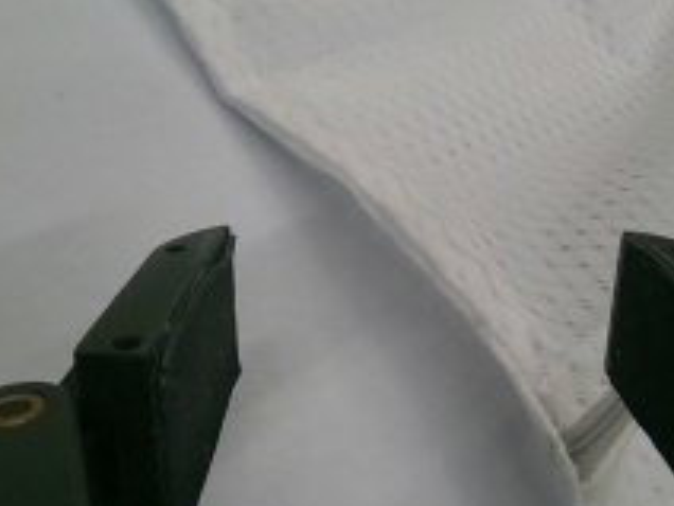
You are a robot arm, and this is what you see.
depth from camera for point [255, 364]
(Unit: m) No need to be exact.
~0.14m
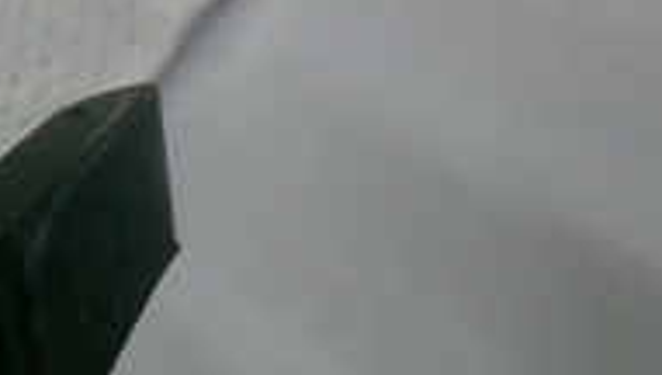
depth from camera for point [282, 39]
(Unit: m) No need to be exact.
~0.17m
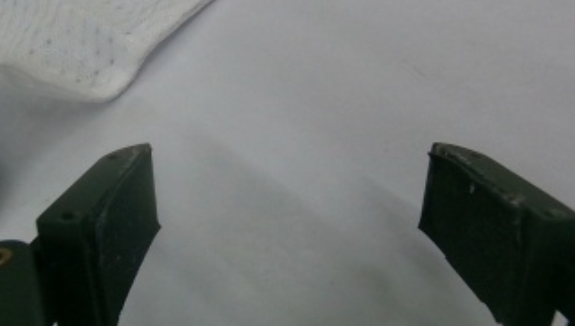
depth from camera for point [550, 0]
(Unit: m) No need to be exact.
~0.15m
